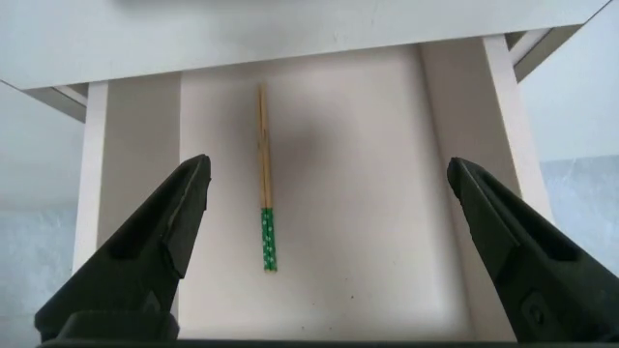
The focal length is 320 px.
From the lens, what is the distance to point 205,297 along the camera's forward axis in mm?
361

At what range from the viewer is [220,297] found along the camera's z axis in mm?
361

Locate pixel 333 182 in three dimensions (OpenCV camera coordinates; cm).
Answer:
(3.1, 1.0, 37.3)

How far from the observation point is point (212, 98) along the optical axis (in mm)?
397

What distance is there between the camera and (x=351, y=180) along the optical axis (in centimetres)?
37.2

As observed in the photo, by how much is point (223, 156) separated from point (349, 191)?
0.514ft

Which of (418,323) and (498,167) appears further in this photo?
(418,323)

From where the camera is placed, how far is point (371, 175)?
370 millimetres

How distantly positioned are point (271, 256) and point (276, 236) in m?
0.024

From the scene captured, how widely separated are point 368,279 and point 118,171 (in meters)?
0.270

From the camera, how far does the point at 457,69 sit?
28.8 cm

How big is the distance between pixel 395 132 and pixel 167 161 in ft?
0.862

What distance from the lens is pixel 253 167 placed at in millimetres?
384

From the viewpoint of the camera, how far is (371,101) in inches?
15.09

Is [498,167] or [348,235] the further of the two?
[348,235]

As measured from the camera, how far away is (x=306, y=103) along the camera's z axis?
389 mm

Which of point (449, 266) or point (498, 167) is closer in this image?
point (498, 167)

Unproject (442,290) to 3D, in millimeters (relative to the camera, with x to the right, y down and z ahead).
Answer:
(145, 126, 339)

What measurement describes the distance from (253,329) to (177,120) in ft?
0.850

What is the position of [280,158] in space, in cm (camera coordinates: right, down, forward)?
(-3.3, -1.8, 38.3)

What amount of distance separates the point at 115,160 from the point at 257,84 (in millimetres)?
191
